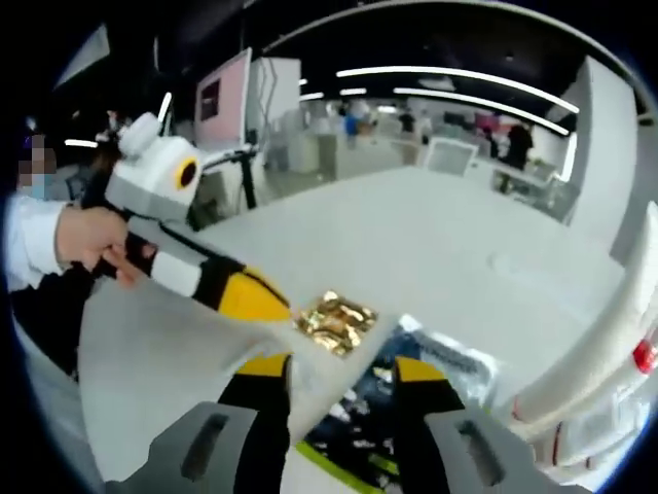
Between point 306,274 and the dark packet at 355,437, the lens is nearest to the dark packet at 355,437.
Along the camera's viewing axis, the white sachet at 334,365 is 0.169 meters out.
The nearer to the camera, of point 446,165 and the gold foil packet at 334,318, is the gold foil packet at 334,318.
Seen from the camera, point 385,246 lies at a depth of 0.325 meters.
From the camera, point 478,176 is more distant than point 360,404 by 1.531 meters.
